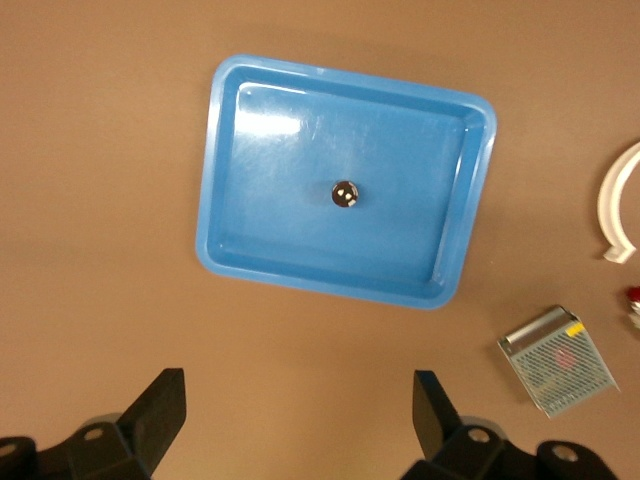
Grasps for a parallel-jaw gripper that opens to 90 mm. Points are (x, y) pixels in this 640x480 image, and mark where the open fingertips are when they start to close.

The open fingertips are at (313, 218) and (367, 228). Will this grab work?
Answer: No

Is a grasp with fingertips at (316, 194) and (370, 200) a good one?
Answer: Yes

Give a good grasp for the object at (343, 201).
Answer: [[324, 201], [362, 183]]

